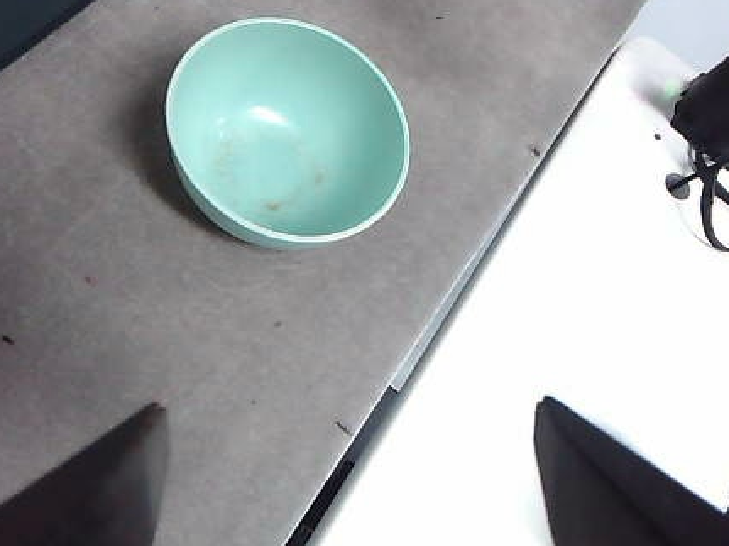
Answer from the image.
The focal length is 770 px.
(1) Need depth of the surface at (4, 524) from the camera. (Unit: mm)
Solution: 86 millimetres from the camera.
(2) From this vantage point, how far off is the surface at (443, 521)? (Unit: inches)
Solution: It's 14.9 inches away.
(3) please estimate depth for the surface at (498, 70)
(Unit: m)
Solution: Its depth is about 0.497 metres.
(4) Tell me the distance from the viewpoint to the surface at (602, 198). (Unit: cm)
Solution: The depth is 48.6 centimetres.
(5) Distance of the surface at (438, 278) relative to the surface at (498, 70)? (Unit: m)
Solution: roughly 0.159 metres
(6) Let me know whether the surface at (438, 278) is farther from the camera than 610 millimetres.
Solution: No.
